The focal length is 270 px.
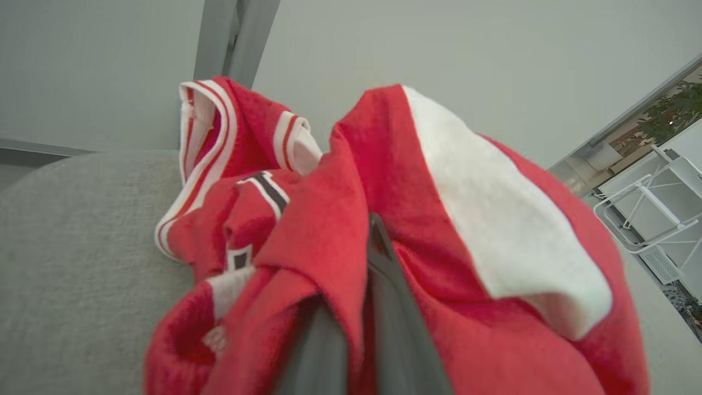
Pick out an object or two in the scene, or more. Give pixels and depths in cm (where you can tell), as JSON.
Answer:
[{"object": "red garment", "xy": [439, 307]}, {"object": "grey seat", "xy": [72, 247], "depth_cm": 10.1}, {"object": "jersey", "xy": [219, 165], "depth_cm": 12.9}]

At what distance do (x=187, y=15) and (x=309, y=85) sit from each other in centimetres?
17.0

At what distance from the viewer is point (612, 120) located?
0.698m

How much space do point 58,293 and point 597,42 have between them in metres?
0.757

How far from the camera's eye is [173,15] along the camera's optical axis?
0.297 m

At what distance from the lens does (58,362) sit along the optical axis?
0.079 m

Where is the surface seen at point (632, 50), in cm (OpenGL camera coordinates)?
(57.7, 29.9, -51.3)

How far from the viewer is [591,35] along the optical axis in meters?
0.462

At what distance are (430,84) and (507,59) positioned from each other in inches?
5.63

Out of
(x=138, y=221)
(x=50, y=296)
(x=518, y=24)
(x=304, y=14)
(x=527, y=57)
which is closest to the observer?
(x=50, y=296)

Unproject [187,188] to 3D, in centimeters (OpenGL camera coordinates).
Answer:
(-7.4, 0.4, -12.2)

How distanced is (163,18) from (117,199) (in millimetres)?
289

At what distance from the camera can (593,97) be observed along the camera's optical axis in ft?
1.970

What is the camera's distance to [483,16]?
390mm

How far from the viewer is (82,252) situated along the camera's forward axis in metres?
0.101

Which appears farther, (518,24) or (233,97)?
(518,24)

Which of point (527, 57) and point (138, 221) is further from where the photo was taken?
point (527, 57)

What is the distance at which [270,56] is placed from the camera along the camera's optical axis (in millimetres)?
362
